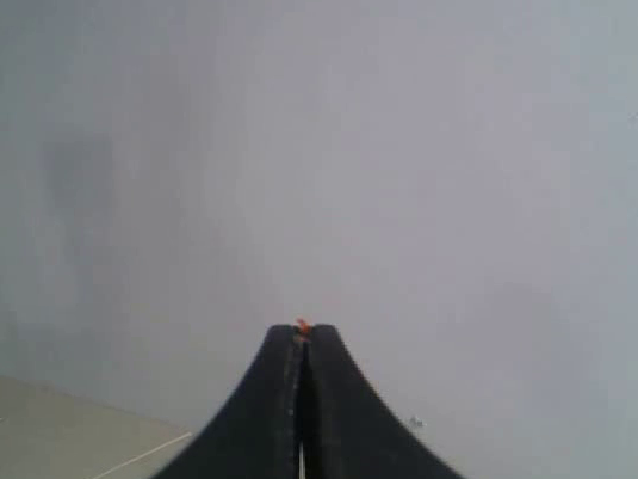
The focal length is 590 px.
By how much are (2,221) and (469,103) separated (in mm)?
876

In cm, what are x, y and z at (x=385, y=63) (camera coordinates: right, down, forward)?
(8.0, -21.1, 70.0)

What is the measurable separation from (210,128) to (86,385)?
53.0cm

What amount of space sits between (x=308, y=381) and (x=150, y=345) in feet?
3.006

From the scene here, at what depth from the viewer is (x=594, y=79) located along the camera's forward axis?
1.977 ft

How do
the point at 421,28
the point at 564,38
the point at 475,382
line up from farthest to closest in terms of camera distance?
the point at 475,382, the point at 421,28, the point at 564,38

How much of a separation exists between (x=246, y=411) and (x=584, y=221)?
62.2 cm

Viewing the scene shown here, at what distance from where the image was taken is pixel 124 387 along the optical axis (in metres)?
1.002

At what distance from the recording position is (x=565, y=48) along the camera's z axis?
24.00 inches

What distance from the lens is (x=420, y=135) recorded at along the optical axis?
27.42 inches

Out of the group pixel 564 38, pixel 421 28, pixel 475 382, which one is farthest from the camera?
pixel 475 382

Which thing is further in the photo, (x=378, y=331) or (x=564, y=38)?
(x=378, y=331)

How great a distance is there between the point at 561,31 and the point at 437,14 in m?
0.134

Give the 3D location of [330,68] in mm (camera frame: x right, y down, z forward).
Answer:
(15, -216, 734)

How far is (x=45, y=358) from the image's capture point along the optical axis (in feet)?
3.577

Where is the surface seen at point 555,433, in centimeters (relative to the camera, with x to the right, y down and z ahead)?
(26.5, 21.6, 69.1)

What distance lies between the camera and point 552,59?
617 mm

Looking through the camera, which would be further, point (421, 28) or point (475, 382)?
point (475, 382)

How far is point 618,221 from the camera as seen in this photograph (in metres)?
0.618

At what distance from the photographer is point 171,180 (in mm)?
885

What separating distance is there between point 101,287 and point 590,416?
29.31 inches

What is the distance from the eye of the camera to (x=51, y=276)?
1.047 m
